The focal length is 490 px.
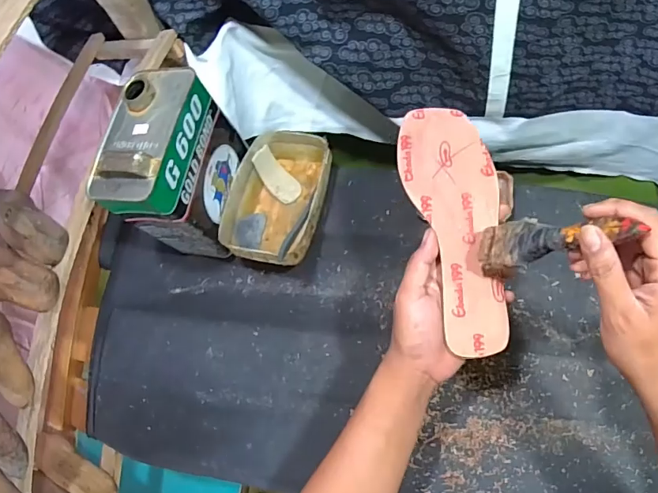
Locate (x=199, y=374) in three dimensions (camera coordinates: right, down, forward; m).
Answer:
(-0.192, 0.173, 0.665)

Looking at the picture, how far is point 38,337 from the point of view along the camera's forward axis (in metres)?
0.549

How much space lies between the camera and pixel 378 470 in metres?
0.400

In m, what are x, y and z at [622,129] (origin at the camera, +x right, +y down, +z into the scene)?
(0.504, -0.230, 0.742)

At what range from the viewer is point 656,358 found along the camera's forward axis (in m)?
0.267

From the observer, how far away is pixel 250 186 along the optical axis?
70.6 cm

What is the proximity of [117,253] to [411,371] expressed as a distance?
0.561 metres

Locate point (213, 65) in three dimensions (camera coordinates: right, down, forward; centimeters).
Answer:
(-19.7, -28.8, 72.9)

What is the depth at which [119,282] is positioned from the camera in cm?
74.7

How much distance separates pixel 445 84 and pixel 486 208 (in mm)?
351

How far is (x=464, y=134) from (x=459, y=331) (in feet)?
0.614

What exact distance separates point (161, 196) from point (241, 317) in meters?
0.241

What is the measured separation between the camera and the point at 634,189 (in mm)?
899

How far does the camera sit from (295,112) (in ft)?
2.927

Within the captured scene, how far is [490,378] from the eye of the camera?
572mm

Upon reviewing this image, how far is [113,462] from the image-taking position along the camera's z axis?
683 mm

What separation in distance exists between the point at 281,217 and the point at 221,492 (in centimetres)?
56.8
